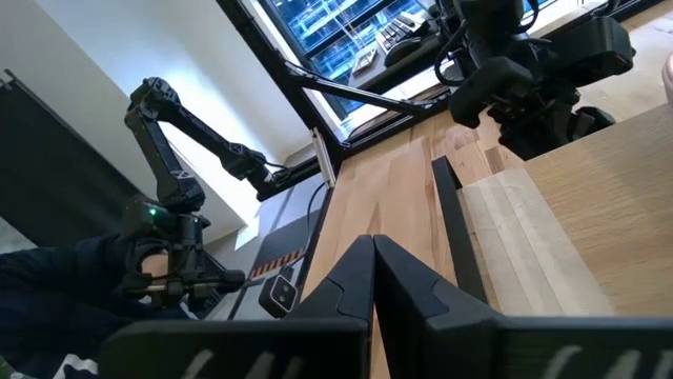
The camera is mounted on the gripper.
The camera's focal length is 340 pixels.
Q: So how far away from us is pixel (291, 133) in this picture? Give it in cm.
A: 349.2
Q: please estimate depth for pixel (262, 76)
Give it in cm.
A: 320.7
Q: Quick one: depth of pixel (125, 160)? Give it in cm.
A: 269.5
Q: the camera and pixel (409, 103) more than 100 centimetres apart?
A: no
